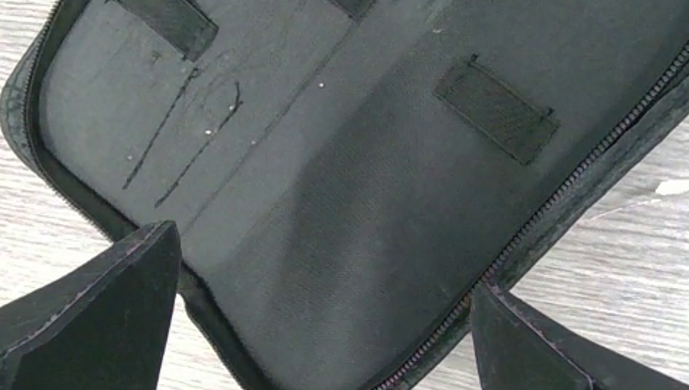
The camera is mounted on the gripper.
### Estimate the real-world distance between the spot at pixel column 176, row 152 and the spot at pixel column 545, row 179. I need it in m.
Close to 0.135 m.

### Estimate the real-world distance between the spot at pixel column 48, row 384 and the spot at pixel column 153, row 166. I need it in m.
Close to 0.164 m.

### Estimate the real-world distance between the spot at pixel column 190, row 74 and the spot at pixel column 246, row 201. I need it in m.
Close to 0.052 m.

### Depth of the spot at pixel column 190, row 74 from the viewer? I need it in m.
About 0.234 m from the camera.

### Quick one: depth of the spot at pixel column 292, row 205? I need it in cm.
I'd estimate 23.8 cm.

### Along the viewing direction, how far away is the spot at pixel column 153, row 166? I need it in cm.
Approximately 24.2 cm.

